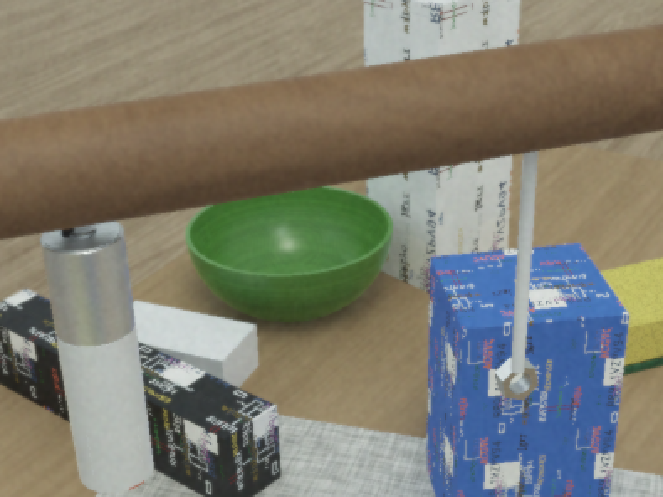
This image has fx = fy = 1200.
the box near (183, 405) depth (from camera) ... 60.5 centimetres
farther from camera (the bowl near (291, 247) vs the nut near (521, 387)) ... the bowl
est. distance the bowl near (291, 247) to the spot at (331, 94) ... 57.6 centimetres
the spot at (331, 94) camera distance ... 25.9 centimetres
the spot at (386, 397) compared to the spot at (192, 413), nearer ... the spot at (192, 413)
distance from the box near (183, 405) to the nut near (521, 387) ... 31.3 centimetres
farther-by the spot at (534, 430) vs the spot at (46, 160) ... 30.0 centimetres
